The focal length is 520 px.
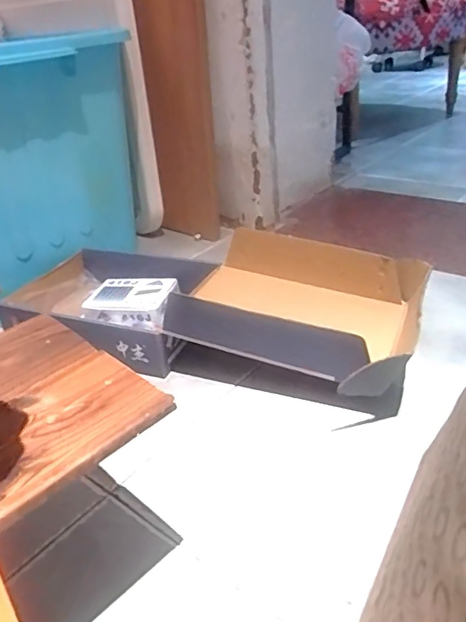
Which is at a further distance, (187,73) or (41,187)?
(187,73)

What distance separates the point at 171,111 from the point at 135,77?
0.113 metres

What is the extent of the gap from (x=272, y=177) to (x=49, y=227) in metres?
0.422

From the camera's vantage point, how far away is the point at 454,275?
2.641 ft

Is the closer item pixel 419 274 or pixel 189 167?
pixel 419 274

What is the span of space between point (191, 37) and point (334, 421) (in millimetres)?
696

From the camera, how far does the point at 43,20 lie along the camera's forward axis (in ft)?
3.162

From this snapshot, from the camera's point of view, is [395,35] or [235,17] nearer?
[235,17]

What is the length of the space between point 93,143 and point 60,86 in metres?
0.100

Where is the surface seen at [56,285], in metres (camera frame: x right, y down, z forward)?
(-0.273, -0.039, 0.805)

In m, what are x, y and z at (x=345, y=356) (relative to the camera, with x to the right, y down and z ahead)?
(0.112, 0.045, 0.521)

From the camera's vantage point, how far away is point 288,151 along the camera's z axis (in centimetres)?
109.6

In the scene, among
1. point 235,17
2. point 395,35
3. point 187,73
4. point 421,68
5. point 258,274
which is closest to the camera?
point 258,274

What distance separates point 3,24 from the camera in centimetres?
101.6

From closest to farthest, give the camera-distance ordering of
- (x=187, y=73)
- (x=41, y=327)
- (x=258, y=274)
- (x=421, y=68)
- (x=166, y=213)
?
1. (x=41, y=327)
2. (x=258, y=274)
3. (x=187, y=73)
4. (x=166, y=213)
5. (x=421, y=68)

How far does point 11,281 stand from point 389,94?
6.491 feet

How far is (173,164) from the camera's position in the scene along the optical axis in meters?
1.018

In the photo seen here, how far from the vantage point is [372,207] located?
109.7cm

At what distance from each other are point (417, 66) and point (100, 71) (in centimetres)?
225.1

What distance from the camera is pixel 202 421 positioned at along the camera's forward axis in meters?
0.599

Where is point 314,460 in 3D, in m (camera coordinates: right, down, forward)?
(0.088, 0.163, 0.571)

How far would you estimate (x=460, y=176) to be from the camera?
1234mm

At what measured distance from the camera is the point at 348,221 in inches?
40.98
